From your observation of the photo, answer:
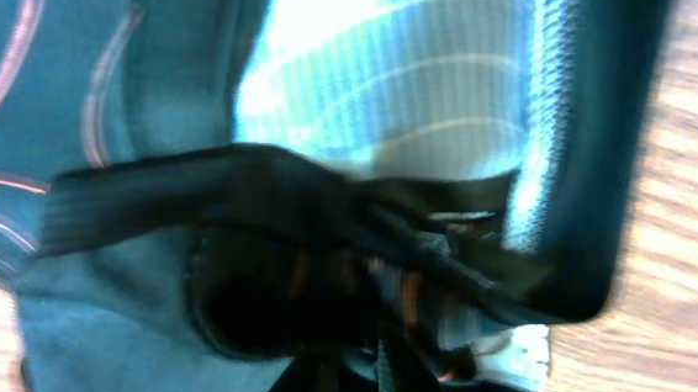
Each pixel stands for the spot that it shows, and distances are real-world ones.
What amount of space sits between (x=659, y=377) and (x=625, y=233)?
0.066 metres

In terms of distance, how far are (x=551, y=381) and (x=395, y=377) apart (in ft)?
0.354

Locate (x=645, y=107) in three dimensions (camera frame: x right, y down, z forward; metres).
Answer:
(0.069, -0.021, 0.091)

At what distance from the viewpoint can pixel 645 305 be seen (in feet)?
0.393

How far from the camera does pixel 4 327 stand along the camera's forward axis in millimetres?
185

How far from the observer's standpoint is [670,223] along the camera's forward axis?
105 millimetres

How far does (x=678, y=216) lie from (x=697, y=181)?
1.0cm

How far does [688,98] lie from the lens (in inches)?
3.52

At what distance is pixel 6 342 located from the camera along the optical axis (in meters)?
0.191

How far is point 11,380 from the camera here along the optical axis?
0.209 metres

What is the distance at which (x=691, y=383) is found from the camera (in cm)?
13.3

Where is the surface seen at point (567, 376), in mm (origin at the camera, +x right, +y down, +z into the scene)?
(79, 65, 141)

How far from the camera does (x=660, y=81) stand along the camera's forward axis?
0.089 metres

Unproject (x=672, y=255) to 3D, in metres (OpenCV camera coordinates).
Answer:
(0.092, 0.017, 0.110)

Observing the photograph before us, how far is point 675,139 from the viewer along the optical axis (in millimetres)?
94

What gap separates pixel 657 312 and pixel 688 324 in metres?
0.011
